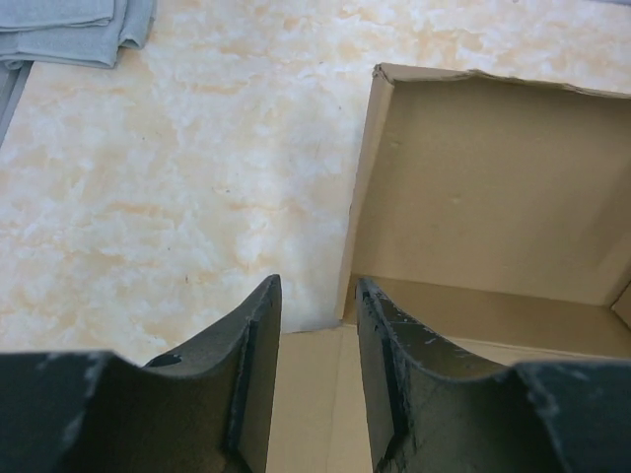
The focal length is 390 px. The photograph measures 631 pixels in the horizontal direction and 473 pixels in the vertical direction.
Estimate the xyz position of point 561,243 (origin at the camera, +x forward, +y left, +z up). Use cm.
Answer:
(31.7, -20.0, -0.6)

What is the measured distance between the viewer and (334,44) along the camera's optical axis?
418 mm

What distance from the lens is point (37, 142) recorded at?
0.380 metres

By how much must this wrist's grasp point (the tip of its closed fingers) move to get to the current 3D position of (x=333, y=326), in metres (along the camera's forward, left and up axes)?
(0.192, -0.011, -0.060)

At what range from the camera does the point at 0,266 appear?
0.348 meters

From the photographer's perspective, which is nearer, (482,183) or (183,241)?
(482,183)

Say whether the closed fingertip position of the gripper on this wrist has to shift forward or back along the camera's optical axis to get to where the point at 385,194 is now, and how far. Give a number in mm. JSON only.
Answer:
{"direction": "forward", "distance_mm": 154}

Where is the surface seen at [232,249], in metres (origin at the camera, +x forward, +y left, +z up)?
(0.357, 0.082, -0.012)

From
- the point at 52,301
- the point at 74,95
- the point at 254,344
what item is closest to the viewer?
the point at 254,344

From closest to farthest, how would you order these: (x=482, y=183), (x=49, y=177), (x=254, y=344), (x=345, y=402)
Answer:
(x=254, y=344)
(x=482, y=183)
(x=345, y=402)
(x=49, y=177)

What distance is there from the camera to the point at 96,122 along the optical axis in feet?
1.269

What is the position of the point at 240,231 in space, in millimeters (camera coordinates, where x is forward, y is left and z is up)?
(362, 75, 6)

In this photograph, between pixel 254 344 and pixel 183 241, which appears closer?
pixel 254 344

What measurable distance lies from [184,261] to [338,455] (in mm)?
213

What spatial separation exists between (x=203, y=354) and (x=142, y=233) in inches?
12.48

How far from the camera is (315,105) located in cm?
39.8

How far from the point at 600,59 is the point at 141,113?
0.501 meters

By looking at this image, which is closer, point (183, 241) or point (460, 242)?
point (460, 242)

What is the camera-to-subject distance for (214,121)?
391mm

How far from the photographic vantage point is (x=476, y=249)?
0.327 meters

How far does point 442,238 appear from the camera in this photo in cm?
32.3

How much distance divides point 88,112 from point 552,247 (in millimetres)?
458

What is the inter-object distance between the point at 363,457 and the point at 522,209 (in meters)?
0.237

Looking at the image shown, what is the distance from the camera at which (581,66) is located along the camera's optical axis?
1.379 feet

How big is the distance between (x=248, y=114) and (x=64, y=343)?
0.890ft

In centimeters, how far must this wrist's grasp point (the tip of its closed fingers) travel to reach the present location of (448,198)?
18.9

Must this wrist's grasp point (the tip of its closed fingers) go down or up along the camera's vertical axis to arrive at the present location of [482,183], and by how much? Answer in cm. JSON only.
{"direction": "up", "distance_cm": 6.0}
